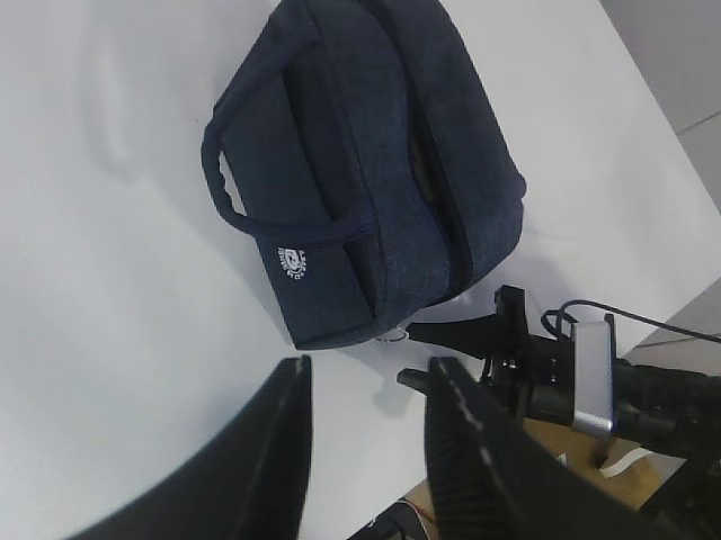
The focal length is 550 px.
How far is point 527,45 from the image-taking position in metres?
0.682

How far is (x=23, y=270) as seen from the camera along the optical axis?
40.4cm

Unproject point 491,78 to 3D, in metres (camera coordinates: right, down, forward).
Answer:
(0.152, -0.202, 0.646)

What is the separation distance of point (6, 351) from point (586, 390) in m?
0.403

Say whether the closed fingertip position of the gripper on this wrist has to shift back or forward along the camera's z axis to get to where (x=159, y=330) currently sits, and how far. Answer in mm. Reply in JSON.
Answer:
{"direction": "forward", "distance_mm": 309}

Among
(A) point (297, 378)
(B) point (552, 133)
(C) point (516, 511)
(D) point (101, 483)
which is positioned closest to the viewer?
(C) point (516, 511)

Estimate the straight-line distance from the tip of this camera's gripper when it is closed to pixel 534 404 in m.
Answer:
0.308

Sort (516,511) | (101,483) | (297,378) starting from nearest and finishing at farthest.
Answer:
(516,511)
(297,378)
(101,483)

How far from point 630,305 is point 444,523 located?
61.2 cm

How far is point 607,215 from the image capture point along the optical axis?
0.661 m

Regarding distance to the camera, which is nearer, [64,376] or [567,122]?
[64,376]

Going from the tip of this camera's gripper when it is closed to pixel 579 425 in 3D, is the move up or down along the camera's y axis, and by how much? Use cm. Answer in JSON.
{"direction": "down", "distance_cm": 8.8}

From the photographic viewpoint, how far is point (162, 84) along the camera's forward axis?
1.570 feet

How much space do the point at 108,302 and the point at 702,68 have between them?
2.609 ft

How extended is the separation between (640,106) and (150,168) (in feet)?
2.035

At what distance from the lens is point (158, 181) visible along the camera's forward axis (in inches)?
17.96

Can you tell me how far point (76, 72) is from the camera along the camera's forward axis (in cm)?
45.1

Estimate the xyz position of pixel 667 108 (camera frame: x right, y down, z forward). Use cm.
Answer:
(44.5, -20.8, 81.3)

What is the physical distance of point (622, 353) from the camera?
1.965 ft

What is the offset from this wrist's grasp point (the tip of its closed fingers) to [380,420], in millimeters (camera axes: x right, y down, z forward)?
(15, 115, 363)

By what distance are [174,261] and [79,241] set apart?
0.069 meters

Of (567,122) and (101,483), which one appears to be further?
(567,122)

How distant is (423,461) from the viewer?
490 mm

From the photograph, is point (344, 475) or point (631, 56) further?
point (631, 56)

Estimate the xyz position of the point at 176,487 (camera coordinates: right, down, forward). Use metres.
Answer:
(-0.024, 0.031, 0.072)

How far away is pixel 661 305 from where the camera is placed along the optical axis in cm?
65.9

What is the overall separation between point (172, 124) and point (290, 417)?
1.419ft
